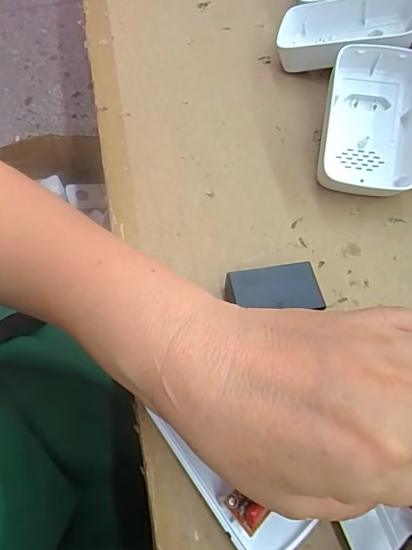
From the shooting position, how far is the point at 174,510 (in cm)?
19.9

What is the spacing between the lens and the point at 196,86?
0.308 m

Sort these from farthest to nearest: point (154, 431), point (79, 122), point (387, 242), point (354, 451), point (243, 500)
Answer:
1. point (79, 122)
2. point (387, 242)
3. point (154, 431)
4. point (243, 500)
5. point (354, 451)

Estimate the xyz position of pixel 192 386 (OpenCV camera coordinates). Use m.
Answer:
(-0.005, 0.040, 0.149)

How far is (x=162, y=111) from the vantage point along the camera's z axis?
298mm

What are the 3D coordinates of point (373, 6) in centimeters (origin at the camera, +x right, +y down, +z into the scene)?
(12.3, -19.9, 29.5)

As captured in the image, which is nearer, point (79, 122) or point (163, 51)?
point (163, 51)

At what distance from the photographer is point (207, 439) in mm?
147

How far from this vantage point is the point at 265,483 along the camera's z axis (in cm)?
14.6

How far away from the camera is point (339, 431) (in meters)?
0.132

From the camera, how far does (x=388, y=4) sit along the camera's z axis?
29.2 centimetres

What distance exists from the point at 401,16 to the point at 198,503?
0.345 m

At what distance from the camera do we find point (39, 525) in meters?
0.322

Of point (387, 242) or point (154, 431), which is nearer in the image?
point (154, 431)

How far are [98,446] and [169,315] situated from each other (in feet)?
0.835

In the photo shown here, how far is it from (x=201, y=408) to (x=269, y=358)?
3.0 cm

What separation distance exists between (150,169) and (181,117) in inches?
2.10

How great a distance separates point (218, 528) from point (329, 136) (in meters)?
0.236

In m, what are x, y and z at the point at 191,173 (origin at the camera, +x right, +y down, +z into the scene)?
(-0.010, -0.071, 0.276)

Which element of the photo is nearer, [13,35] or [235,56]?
[235,56]

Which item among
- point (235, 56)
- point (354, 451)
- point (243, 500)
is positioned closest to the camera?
point (354, 451)

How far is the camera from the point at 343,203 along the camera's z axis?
0.270 m

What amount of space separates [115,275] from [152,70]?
0.717 ft
